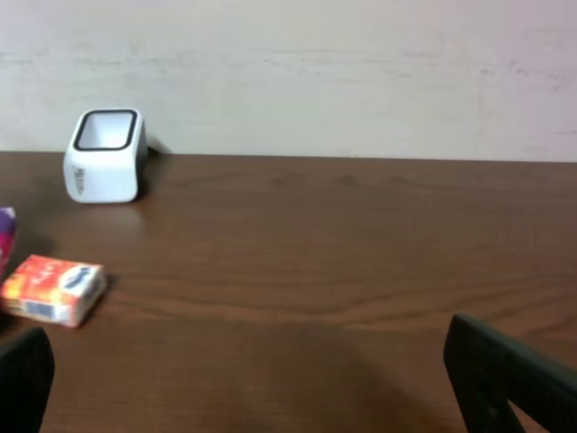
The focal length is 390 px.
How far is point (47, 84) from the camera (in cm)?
57.8
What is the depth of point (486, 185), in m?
0.506
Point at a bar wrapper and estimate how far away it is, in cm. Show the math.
Pixel: (53, 289)
Endpoints: (4, 283), (98, 298)
Size in pixels = √((98 - 4)² + (298 - 283)²) = 95 px
True size ≈ 7.6 cm
Distance from the camera = focal length · true size / size in pixels = 390 · 7.6 / 95 = 31.2 cm
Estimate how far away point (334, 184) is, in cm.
51.6
